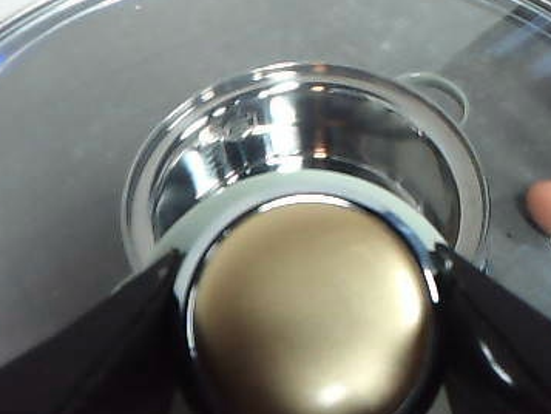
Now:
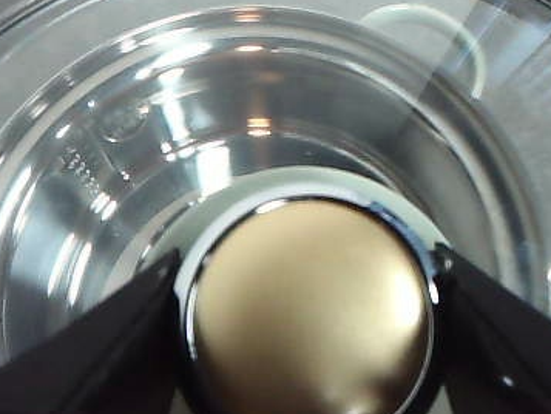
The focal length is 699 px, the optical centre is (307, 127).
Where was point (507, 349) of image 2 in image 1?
on the gripper
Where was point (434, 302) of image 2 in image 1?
moved
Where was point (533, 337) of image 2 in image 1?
on the gripper
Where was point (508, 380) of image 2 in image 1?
on the gripper
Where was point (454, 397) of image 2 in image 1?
on the gripper
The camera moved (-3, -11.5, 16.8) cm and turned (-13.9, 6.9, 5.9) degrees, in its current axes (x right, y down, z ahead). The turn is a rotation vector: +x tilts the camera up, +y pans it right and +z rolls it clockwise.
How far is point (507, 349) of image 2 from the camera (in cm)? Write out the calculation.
Match in image 1: it moves with the camera, so can't triangulate
Estimated depth ≈ 9.1 cm
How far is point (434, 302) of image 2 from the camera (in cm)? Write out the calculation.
Match in image 1: it moved, so can't triangulate
Estimated depth ≈ 11.3 cm
